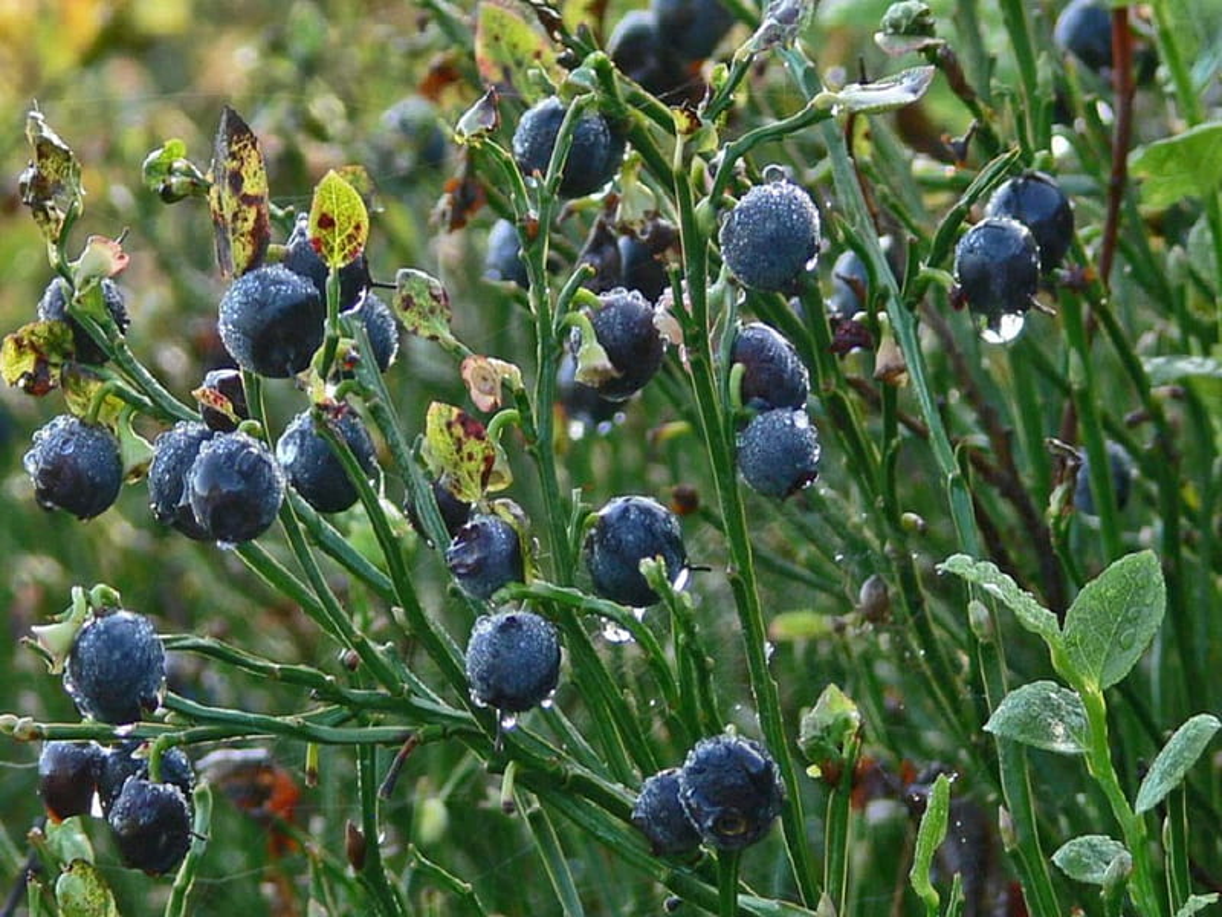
Q: How far should the jaws open to grab the green leaf at pixel column 239, row 197? Reply in plain English.
A: Roughly 4 millimeters.
Q: What would the green leaf at pixel column 239, row 197 measure tip to tip? Reply in plain English.
A: Around 12 millimeters long.
Q: what is distance of the green leaf at pixel column 239, row 197 to the camera
Reply in plain English.
A: The depth is 209 millimeters.
